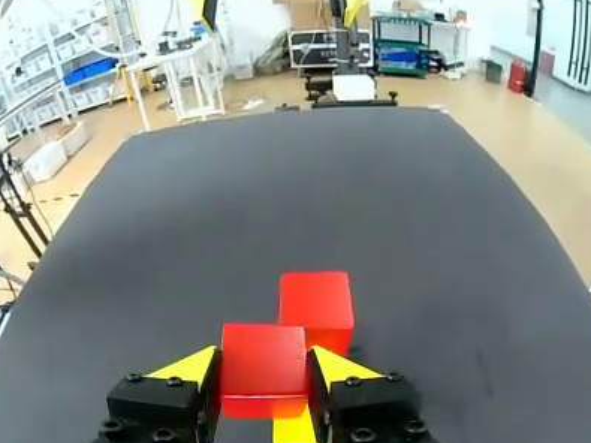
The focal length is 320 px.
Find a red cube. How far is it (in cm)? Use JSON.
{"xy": [314, 298], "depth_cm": 13.1}
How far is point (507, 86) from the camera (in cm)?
309.7
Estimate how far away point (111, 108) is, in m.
3.595
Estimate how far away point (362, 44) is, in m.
3.064
